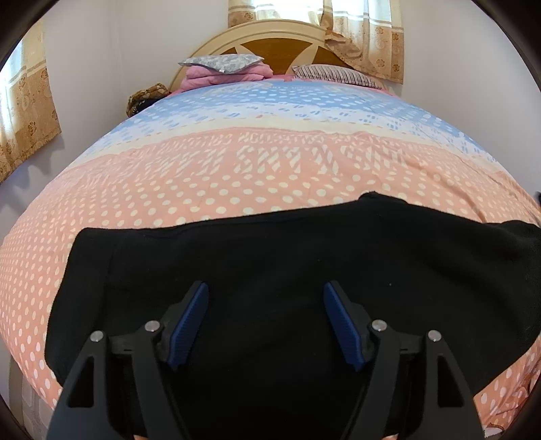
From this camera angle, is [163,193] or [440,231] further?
[163,193]

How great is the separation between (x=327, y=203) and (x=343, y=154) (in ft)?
0.380

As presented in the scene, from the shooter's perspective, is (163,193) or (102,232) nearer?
(102,232)

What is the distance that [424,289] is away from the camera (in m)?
0.103

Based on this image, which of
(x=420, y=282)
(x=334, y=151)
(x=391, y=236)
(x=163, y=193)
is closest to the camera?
(x=420, y=282)

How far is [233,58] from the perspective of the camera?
93.1 centimetres

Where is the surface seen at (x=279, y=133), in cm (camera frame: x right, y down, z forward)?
(2.3, -15.7, 30.8)

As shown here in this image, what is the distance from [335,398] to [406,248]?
0.109 m

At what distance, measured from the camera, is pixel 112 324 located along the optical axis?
0.092 m

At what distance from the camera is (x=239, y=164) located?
0.787 feet

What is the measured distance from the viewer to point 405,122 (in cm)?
42.7

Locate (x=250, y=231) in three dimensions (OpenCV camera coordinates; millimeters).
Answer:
(-10, 0, 134)

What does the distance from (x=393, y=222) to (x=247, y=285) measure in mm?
114

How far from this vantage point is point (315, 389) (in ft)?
0.249

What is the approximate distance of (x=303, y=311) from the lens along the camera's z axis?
0.101 m

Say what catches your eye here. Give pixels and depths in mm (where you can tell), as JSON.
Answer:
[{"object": "pink-and-blue dotted bedspread", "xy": [237, 169], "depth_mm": 231}, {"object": "cream-and-brown arched wooden headboard", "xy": [271, 41]}, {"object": "black fabric pants", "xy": [271, 271], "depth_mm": 116}, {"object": "beige patterned curtains", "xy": [365, 37]}]

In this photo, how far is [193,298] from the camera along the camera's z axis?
0.092 m

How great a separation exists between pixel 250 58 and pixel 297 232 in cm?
134.6
